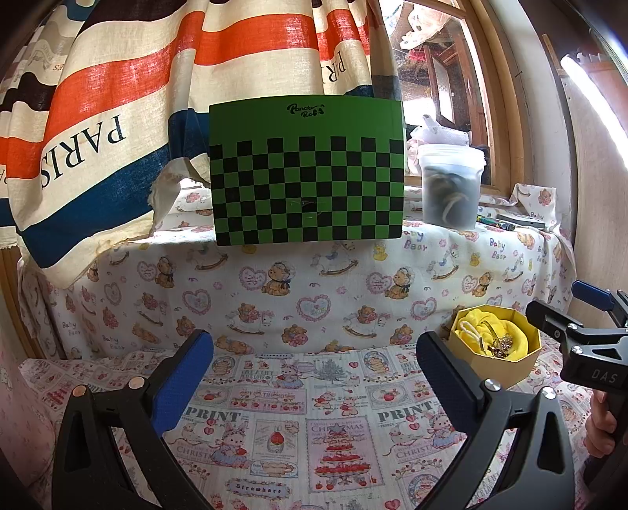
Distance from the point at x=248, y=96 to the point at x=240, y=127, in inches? 5.4 inches
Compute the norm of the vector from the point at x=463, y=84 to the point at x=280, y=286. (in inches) 42.6 inches
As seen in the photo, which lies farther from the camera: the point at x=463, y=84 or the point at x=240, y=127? The point at x=463, y=84
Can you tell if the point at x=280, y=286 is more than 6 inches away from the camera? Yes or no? Yes
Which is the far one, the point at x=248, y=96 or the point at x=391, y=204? The point at x=248, y=96
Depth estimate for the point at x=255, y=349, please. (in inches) 10.6 inches
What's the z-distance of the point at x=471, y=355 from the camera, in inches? 7.6 inches
